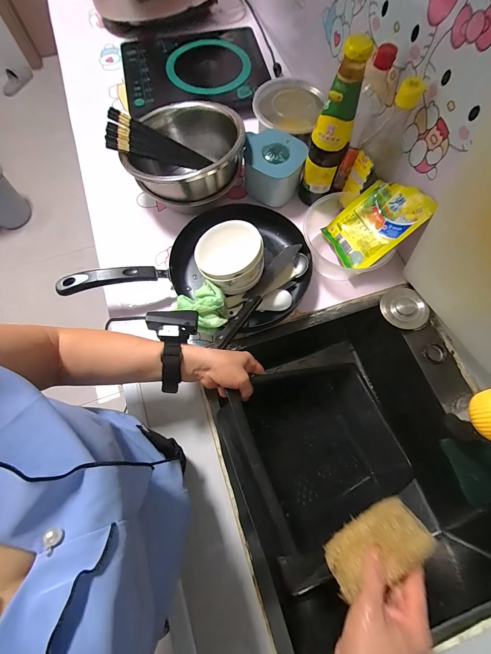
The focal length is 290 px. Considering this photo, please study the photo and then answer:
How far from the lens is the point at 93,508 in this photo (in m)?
0.182

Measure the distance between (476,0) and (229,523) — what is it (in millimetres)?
731

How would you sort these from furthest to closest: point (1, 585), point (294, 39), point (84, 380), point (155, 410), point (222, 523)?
point (294, 39)
point (155, 410)
point (222, 523)
point (84, 380)
point (1, 585)

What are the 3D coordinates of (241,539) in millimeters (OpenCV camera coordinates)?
(-6, 307, 424)

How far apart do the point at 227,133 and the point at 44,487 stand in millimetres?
644

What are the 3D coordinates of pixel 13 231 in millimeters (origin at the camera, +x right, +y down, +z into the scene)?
(-1170, -484, 1482)

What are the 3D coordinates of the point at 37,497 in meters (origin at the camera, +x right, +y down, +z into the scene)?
(-0.122, 0.100, 0.172)

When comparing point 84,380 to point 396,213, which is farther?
point 396,213

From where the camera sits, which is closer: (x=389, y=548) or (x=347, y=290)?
(x=389, y=548)

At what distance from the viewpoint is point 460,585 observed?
17.13 inches

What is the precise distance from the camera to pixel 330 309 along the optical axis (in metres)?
0.553

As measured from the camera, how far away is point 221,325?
482 mm

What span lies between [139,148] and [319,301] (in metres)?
0.446

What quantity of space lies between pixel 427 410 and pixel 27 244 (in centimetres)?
185.5

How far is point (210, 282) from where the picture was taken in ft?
1.587

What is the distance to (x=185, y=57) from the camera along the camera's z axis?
73.0 centimetres

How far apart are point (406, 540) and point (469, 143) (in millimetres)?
489

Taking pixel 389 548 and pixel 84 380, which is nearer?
pixel 389 548

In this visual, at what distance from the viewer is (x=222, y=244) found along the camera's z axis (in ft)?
1.716

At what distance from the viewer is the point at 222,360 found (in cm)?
40.1

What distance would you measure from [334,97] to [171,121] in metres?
0.344

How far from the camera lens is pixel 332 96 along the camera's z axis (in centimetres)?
43.8

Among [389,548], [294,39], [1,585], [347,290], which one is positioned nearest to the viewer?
[1,585]
